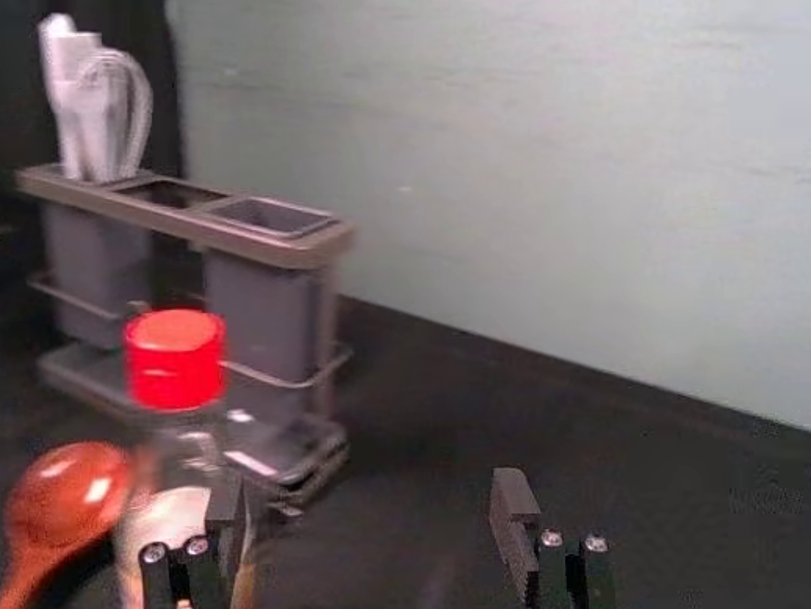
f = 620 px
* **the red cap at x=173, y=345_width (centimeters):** 2.8
